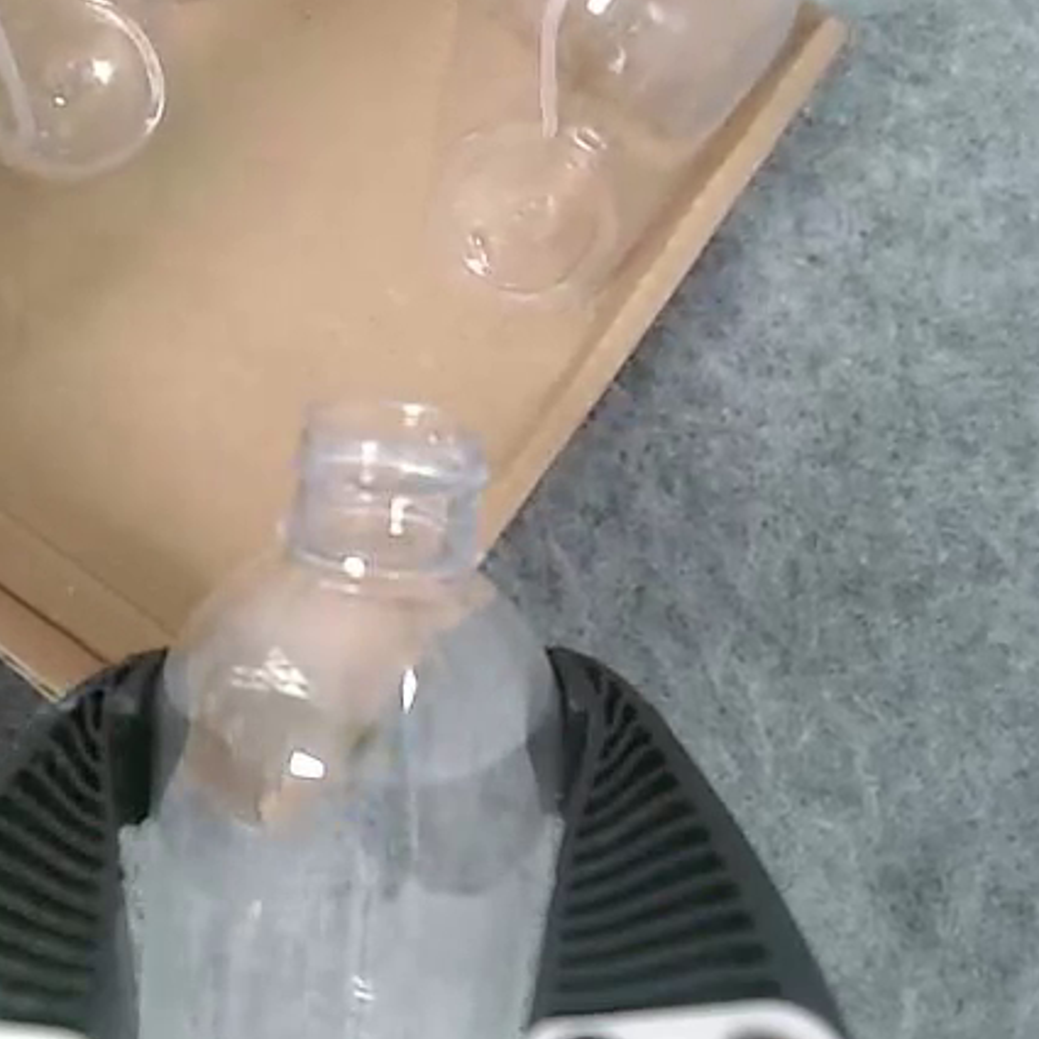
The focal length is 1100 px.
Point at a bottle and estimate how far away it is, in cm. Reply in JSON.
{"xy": [343, 861], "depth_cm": 12.4}
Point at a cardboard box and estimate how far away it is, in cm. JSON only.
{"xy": [218, 287], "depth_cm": 22.0}
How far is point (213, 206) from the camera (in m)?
0.223
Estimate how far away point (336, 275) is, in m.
0.221
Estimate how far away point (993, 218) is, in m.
0.235
